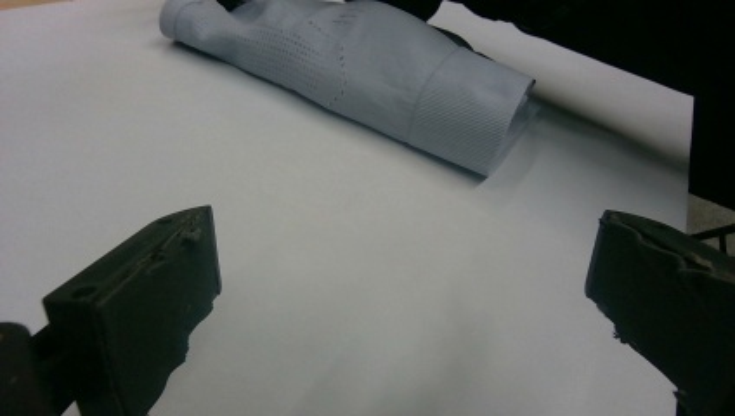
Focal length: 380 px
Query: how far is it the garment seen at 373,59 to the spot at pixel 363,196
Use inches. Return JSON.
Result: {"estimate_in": 3.8}
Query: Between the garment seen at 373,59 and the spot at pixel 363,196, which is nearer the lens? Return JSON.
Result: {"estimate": "spot at pixel 363,196"}
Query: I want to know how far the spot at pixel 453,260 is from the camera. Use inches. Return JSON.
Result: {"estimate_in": 7.2}
